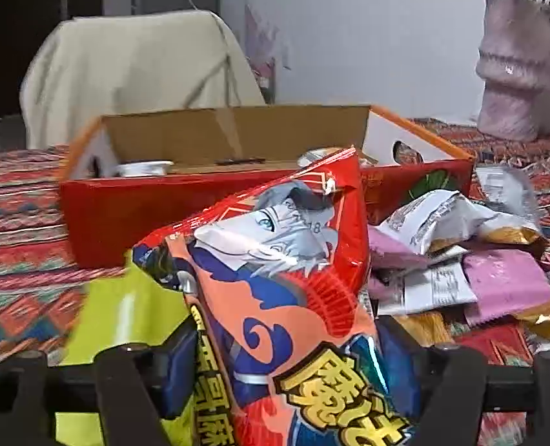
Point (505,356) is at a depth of 25.5 centimetres.
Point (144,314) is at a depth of 23.6 centimetres.
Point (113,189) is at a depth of 31.4 centimetres.
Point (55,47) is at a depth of 106.7 centimetres.
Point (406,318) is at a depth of 27.3 centimetres.
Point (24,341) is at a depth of 26.0 centimetres.
